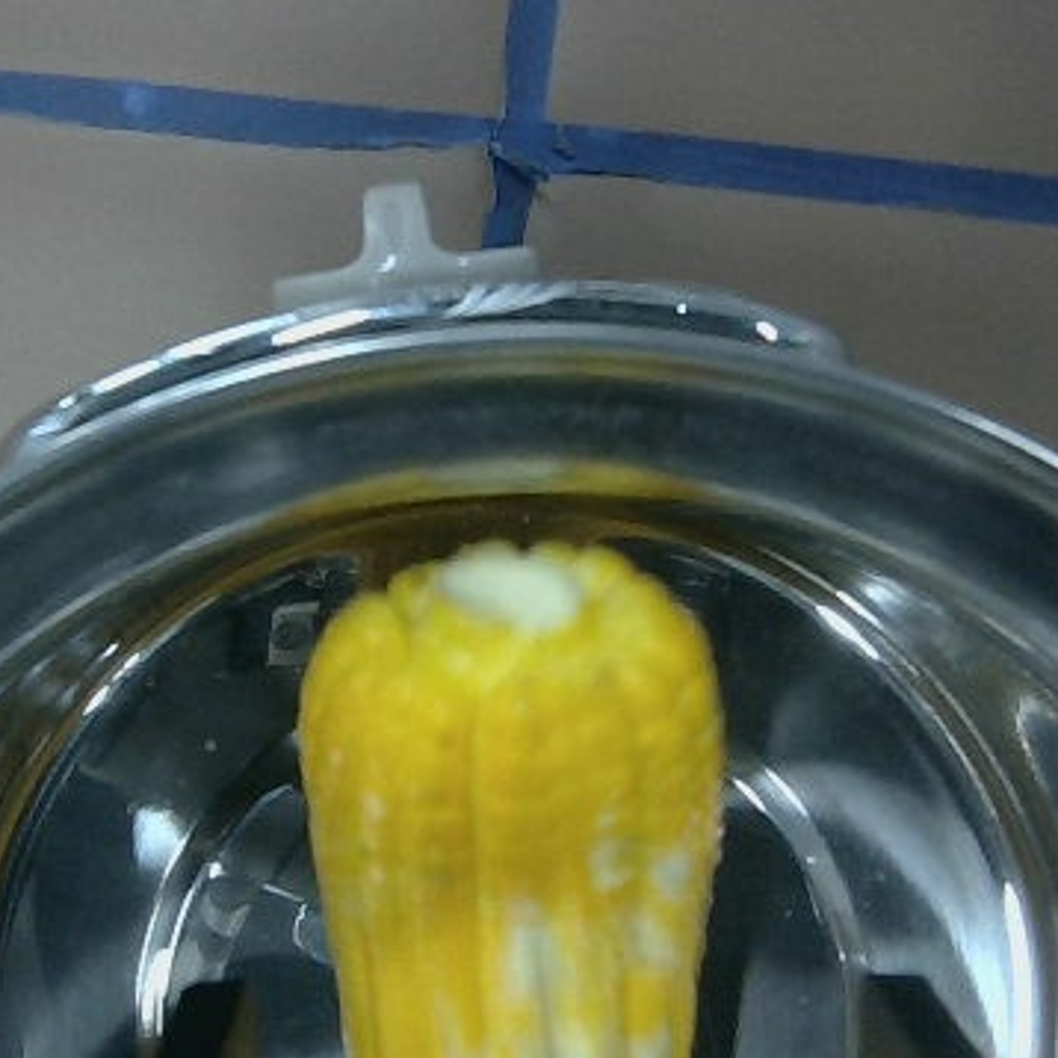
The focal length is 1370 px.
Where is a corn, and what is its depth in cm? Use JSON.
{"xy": [509, 734], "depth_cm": 18.7}
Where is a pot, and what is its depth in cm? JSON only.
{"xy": [1041, 778], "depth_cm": 21.1}
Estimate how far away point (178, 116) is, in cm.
28.0
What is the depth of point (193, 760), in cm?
24.5
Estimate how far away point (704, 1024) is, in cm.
25.6
